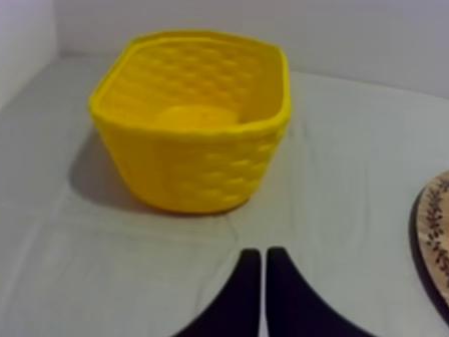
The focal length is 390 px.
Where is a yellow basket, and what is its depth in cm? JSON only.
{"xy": [191, 99], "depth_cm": 51.6}
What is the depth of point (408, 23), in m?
0.596
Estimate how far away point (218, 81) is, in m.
0.503
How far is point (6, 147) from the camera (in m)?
0.438
